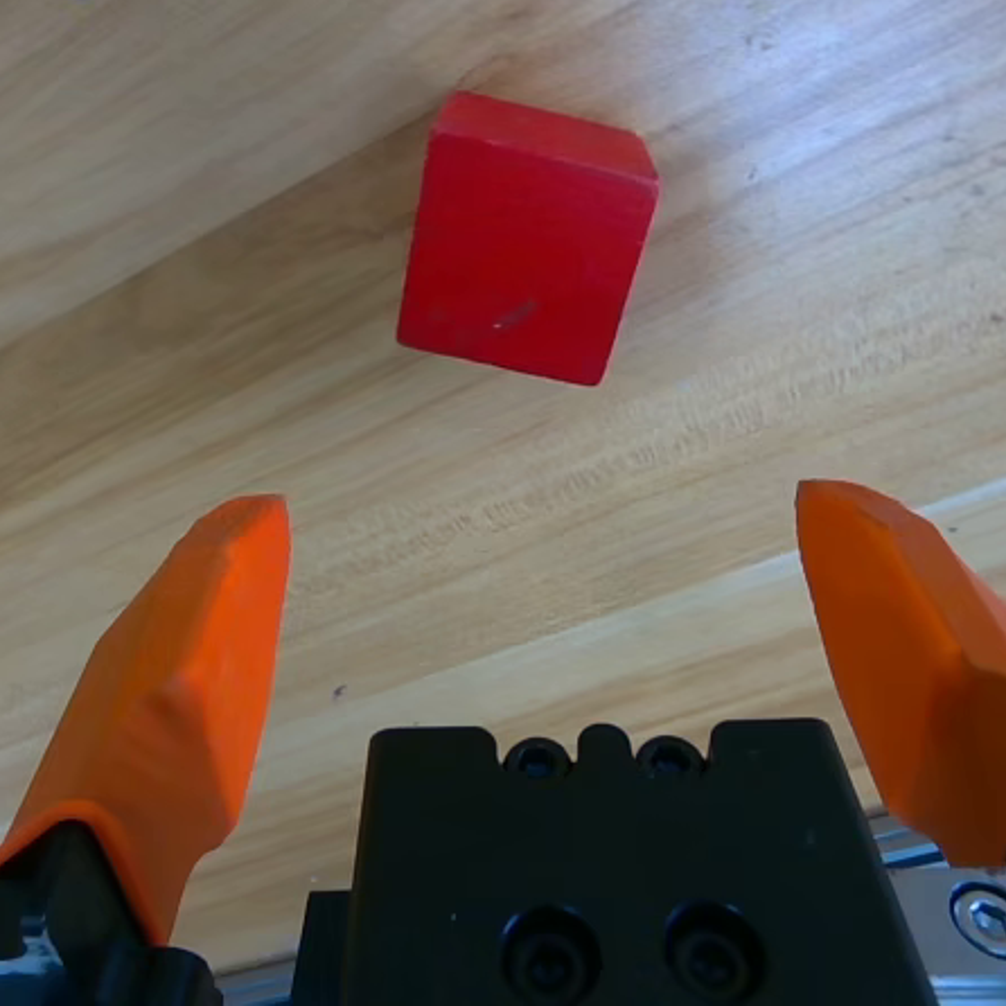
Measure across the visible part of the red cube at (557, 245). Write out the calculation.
Real size ~ 3.9 cm
Endpoints: (416, 214), (636, 263)
Apparent size = sqrt((636 - 416)**2 + (263 - 214)**2) = 225 px
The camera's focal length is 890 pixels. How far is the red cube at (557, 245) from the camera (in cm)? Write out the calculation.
Distance from the camera = focal length * real size / apparent size = 890 * 3.9 / 225 = 15.4 cm
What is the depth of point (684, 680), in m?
0.261
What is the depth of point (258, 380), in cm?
21.7
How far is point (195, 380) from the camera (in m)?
0.218
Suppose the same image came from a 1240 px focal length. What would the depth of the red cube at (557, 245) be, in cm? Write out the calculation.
Distance from the camera = focal length * real size / apparent size = 1240 * 3.9 / 225 = 21.5 cm
